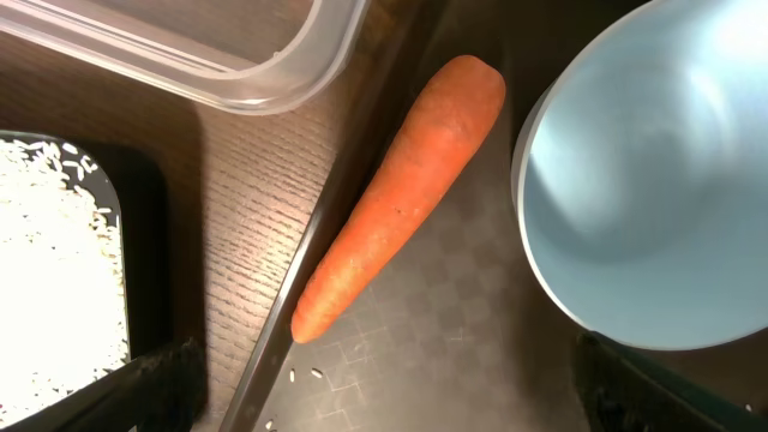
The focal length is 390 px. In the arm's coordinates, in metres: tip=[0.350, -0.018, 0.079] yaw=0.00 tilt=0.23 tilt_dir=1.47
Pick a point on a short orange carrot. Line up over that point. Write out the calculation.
Short orange carrot: at (447, 126)
Where the gripper would land: (380, 264)
Gap right in the picture: about 0.023 m
Gap up in the picture: about 0.055 m
Picture right, in the arm's axes = (cos(yaw), sin(yaw)) = (cos(0.00), sin(0.00)) = (1.000, 0.000)
Picture up, in the arm's axes = (-sin(yaw), cos(yaw)) = (0.000, 1.000)
Move = gap right * picture right + gap up * picture up = 0.023 * (1.000, 0.000) + 0.055 * (0.000, 1.000) = (0.023, 0.055) m
Target = tip + move = (0.350, -0.018) + (0.023, 0.055) = (0.373, 0.037) m
Distance to move = sqrt(0.023^2 + 0.055^2) = 0.060 m
Lined up before moving (within 0.02 m)? 0.060 >= 0.02, so no
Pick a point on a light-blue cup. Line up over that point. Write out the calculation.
Light-blue cup: at (641, 161)
Where the gripper would land: (380, 264)
Gap right in the picture: about 0.114 m
Gap up in the picture: about 0.041 m
Picture right, in the arm's axes = (cos(yaw), sin(yaw)) = (cos(0.00), sin(0.00)) = (1.000, 0.000)
Picture up, in the arm's axes = (-sin(yaw), cos(yaw)) = (0.000, 1.000)
Move = gap right * picture right + gap up * picture up = 0.114 * (1.000, 0.000) + 0.041 * (0.000, 1.000) = (0.114, 0.041) m
Target = tip + move = (0.350, -0.018) + (0.114, 0.041) = (0.464, 0.023) m
Distance to move = sqrt(0.114^2 + 0.041^2) = 0.121 m
Lined up before moving (within 0.02 m)? 0.121 >= 0.02, so no
